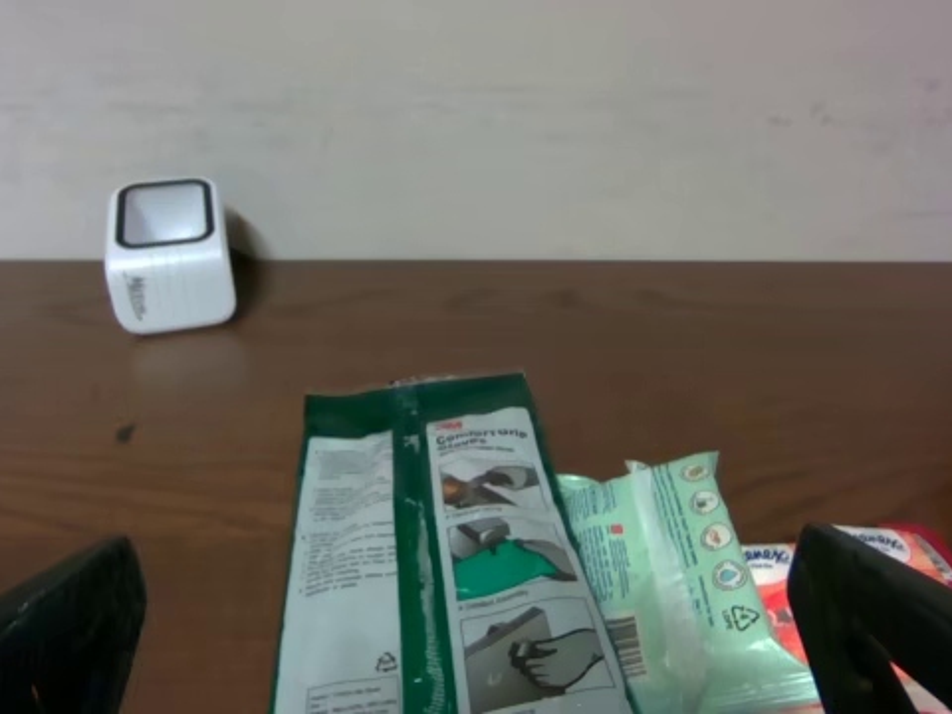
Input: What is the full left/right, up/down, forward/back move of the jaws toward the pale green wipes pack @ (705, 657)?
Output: 8.8 centimeters to the right, 12.1 centimeters down and 9.1 centimeters forward
